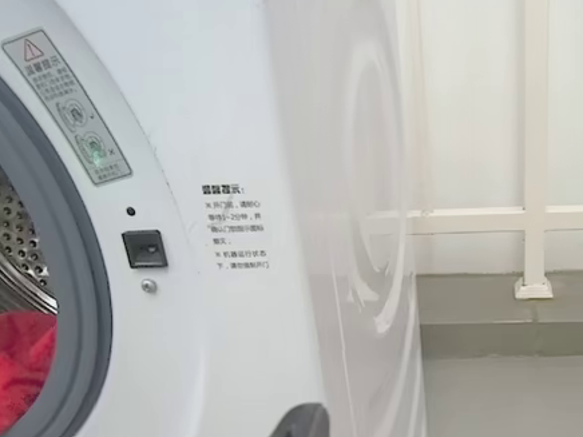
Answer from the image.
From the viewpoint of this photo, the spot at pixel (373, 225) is 21in away.
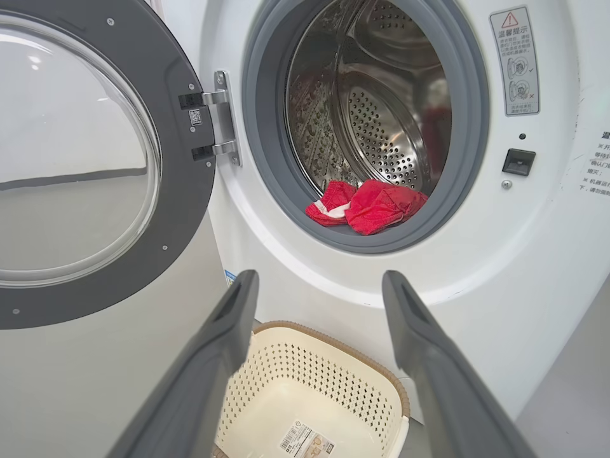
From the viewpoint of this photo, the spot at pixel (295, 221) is 20in away.
